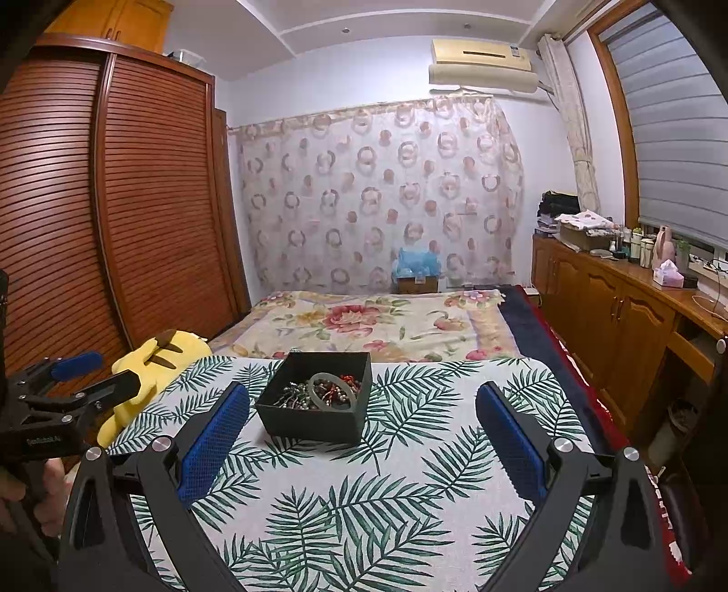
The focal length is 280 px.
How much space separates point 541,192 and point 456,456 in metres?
2.296

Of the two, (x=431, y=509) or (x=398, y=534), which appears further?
(x=431, y=509)

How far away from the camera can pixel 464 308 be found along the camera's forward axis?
1.311 meters

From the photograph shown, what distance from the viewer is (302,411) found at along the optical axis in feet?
0.986

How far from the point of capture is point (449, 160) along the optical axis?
185.4cm

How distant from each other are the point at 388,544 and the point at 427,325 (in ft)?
3.492

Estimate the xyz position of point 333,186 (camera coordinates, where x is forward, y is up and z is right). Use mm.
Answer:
(2065, 949, -227)

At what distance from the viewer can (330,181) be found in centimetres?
205.4

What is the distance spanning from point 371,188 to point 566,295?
161.6 cm

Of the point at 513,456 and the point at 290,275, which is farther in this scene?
the point at 290,275

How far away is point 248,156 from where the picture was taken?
203.4cm

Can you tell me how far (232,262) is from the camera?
1.464 m

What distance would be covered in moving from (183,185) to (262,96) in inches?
61.22

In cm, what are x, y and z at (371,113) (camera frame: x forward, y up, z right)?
(180.4, 150.4, 7.3)

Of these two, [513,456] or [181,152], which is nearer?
[513,456]

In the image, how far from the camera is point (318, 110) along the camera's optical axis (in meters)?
1.858

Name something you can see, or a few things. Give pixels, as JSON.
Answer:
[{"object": "pale green bangle", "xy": [331, 390]}]

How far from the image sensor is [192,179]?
1.068m
